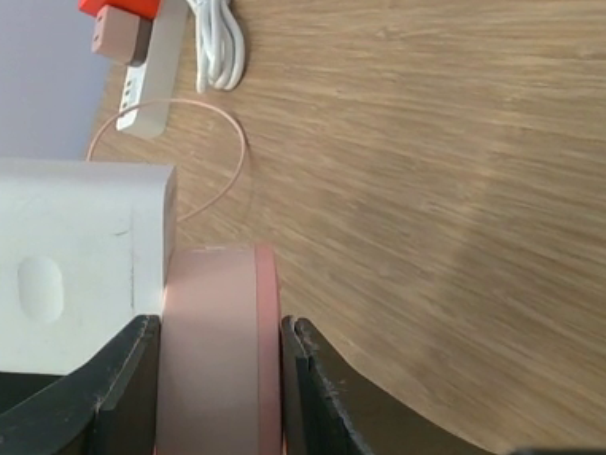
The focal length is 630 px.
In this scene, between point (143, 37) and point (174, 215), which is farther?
point (143, 37)

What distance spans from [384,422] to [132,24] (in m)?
0.527

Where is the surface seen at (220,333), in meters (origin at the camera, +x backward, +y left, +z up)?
(-0.136, 0.018, -0.023)

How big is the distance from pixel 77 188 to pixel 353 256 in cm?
19.6

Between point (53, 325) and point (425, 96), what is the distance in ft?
0.711

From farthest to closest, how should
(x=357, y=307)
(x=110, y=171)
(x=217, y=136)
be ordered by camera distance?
1. (x=217, y=136)
2. (x=357, y=307)
3. (x=110, y=171)

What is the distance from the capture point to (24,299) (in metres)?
0.148

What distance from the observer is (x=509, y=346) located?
0.791 feet

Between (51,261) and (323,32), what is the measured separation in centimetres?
28.5

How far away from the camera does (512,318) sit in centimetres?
24.3

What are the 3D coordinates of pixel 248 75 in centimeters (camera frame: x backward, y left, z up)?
(-45.7, 4.0, 11.0)

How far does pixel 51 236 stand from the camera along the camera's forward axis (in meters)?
0.145

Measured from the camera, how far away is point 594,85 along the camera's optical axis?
241 mm

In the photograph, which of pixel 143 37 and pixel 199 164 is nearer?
pixel 199 164

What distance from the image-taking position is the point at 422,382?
0.882 feet

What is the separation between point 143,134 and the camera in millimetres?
570

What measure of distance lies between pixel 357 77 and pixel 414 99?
5.1 centimetres

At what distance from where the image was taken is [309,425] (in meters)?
0.104

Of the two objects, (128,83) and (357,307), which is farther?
(128,83)

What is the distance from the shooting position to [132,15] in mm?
545

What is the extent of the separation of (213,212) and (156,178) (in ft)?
0.999

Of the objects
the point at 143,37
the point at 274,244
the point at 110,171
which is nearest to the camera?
the point at 110,171

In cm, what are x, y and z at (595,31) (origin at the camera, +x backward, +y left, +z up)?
(-24.6, -10.7, 7.2)
